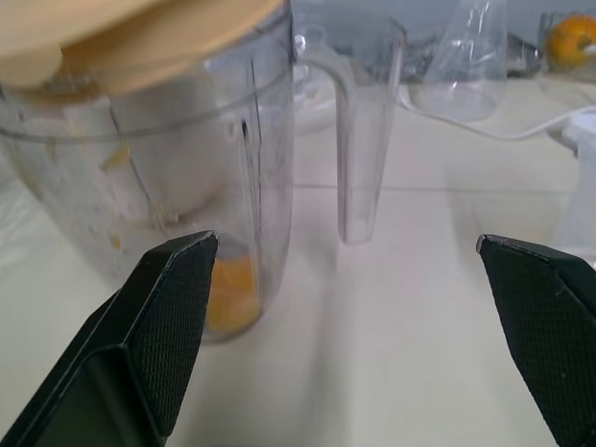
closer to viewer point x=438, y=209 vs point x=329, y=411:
point x=329, y=411
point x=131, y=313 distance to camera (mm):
62
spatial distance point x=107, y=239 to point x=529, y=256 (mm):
153
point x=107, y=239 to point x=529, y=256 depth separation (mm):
81
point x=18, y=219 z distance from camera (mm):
343
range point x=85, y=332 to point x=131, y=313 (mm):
7
